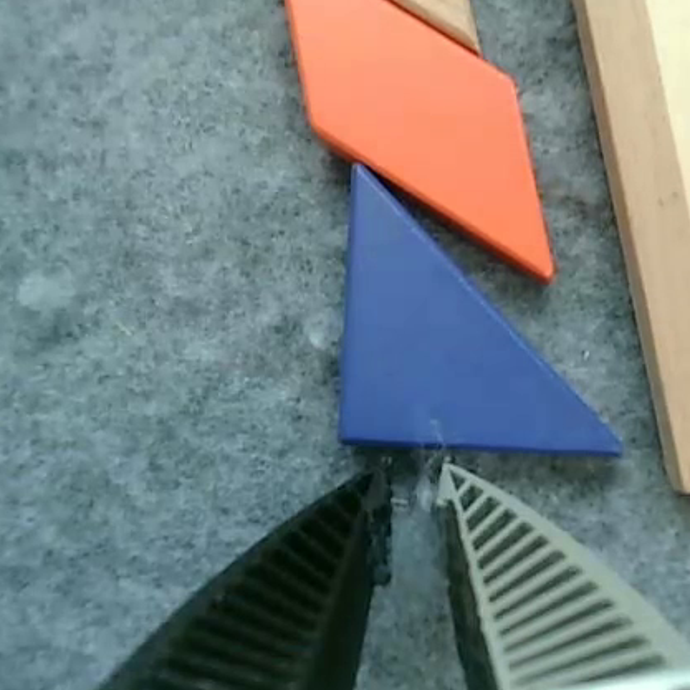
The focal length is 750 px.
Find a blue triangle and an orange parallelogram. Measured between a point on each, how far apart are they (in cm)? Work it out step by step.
Blue triangle: at (439, 373), depth ≈ 12.3 cm
Orange parallelogram: at (409, 105), depth ≈ 12.6 cm
Difference in the image plane ≈ 4.5 cm
Depth difference = 12.6 - 12.3 = 0.3 cm
Total distance = sqrt(difference in the image plane^2 + depth difference^2) = sqrt(4.5^2 + 0.3^2) = 4.5 cm
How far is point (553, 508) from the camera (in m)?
0.130
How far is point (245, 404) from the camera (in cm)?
13.4
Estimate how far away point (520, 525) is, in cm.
10.5
